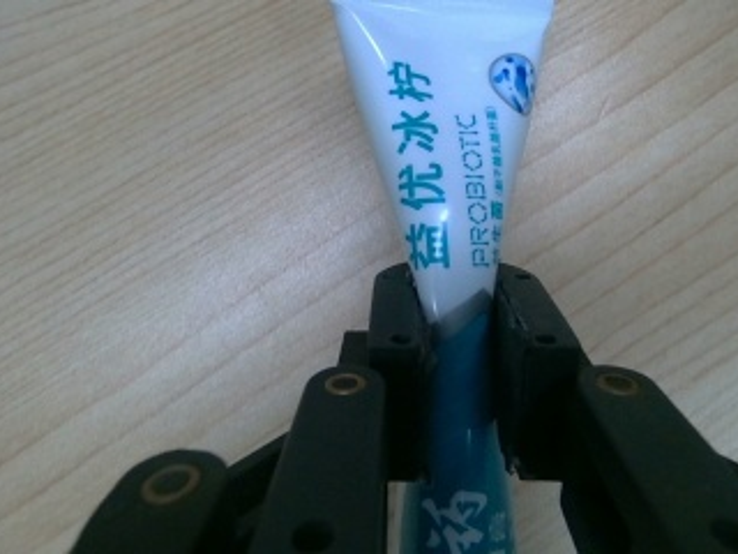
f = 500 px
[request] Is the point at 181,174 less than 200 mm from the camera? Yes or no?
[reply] Yes.
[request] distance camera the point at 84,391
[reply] 128 mm.
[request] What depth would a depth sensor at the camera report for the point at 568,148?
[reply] 117 mm.
